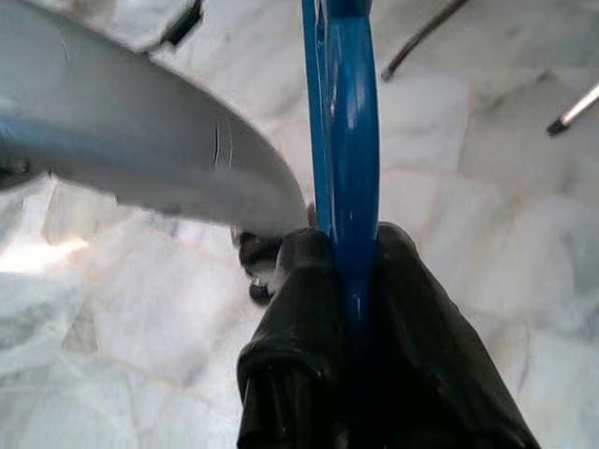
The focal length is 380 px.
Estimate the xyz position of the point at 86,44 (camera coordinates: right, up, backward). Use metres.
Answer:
(-0.103, 0.084, -0.181)

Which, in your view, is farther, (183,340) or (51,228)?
(51,228)

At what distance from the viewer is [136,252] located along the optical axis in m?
0.911

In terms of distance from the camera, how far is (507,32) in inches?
35.25

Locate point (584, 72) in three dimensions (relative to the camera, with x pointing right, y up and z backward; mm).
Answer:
(614, 316, -822)

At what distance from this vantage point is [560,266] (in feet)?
2.186

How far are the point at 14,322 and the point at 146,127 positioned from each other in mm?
1001

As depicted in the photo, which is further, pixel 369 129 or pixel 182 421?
pixel 182 421

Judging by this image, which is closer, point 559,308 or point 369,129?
point 369,129

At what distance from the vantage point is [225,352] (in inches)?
29.64

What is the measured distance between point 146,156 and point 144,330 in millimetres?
730

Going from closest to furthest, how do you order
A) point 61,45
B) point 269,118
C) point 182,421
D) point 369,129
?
point 369,129 → point 61,45 → point 182,421 → point 269,118

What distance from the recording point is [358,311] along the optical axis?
0.224 feet

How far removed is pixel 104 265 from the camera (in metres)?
0.918

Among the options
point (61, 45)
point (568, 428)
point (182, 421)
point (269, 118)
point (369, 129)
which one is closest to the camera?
point (369, 129)

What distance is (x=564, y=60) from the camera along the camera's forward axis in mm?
840

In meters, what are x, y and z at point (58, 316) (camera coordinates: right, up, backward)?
(-0.580, -0.235, -0.894)

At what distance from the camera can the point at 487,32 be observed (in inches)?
35.70

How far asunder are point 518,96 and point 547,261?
14.90 inches

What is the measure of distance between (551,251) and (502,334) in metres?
0.182

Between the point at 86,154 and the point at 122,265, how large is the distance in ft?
2.648

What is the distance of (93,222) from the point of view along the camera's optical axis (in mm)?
983

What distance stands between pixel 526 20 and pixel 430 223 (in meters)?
0.575
